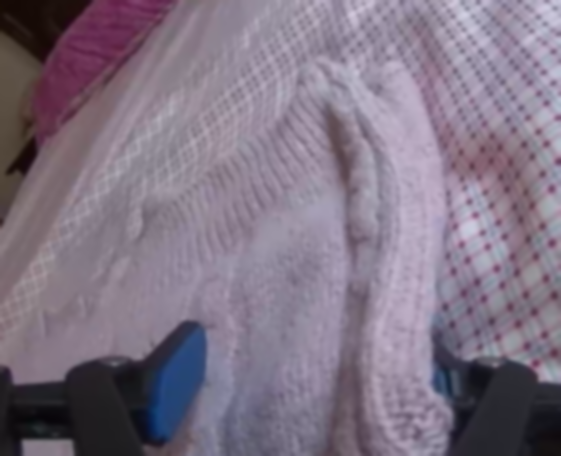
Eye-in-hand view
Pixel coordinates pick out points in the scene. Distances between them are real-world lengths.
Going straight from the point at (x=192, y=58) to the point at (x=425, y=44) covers 0.468 m.
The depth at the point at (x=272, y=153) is 0.265 m.
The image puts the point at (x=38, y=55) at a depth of 2.126 m.
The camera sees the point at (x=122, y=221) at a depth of 0.402 m.
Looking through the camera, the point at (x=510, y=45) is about 0.183 m away.
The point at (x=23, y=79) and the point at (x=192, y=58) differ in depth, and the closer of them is the point at (x=192, y=58).
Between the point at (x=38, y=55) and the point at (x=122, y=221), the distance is 2.068 m.
